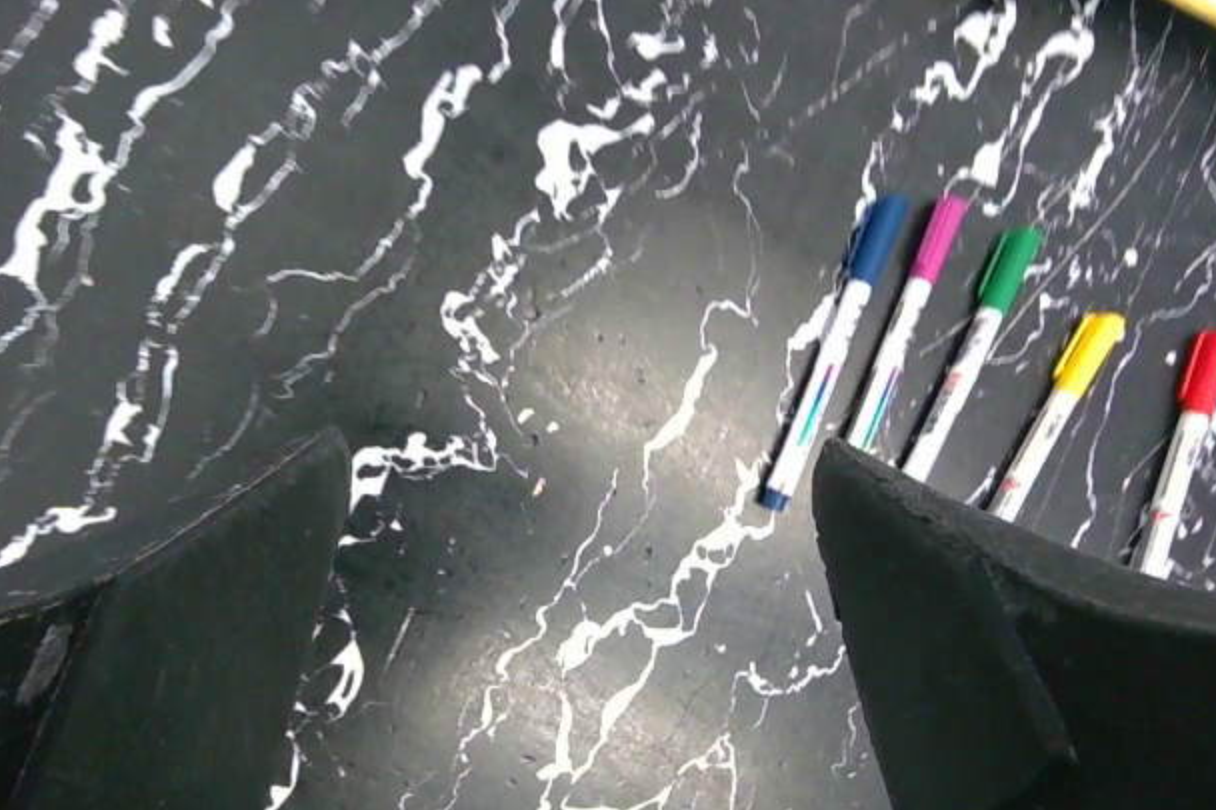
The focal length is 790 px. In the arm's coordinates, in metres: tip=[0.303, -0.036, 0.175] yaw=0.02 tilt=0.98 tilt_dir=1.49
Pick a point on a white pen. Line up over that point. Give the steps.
White pen: pixel (949, 211)
Going straight down, the gripper lands at: (523, 445)
Gap right in the picture: about 0.177 m
Gap up in the picture: about 0.097 m
Picture right, in the arm's axes = (cos(yaw), sin(yaw)) = (cos(0.02), sin(0.02)) = (1.000, 0.020)
Picture up, in the arm's axes = (-sin(yaw), cos(yaw)) = (-0.020, 1.000)
Move = gap right * picture right + gap up * picture up = 0.177 * (1.000, 0.020) + 0.097 * (-0.020, 1.000) = (0.175, 0.101) m
Goal = tip + move = (0.303, -0.036) + (0.175, 0.101) = (0.478, 0.065) m
Distance to move = sqrt(0.175^2 + 0.101^2) = 0.202 m
Lined up to begin with (within 0.02 m)? 0.202 >= 0.02, so no
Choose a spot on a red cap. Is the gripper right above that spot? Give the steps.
Red cap: pixel (1207, 349)
Going straight down, the gripper lands at: (523, 445)
Gap right in the picture: about 0.305 m
Gap up in the picture: about 0.042 m
Picture right, in the arm's axes = (cos(yaw), sin(yaw)) = (cos(0.02), sin(0.02)) = (1.000, 0.020)
Picture up, in the arm's axes = (-sin(yaw), cos(yaw)) = (-0.020, 1.000)
Move = gap right * picture right + gap up * picture up = 0.305 * (1.000, 0.020) + 0.042 * (-0.020, 1.000) = (0.304, 0.048) m
Goal = tip + move = (0.303, -0.036) + (0.304, 0.048) = (0.607, 0.012) m
Distance to move = sqrt(0.304^2 + 0.048^2) = 0.308 m
Lined up (within 0.02 m)? 0.308 >= 0.02, so no
